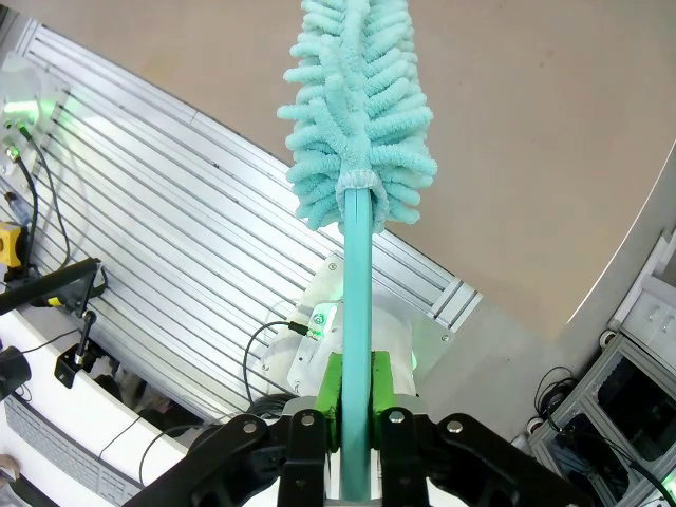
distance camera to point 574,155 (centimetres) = 37.1
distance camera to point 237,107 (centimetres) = 39.0
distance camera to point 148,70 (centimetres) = 38.5
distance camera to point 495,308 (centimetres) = 132.7
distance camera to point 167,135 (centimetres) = 53.8
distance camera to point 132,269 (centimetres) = 59.6
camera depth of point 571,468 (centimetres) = 114.7
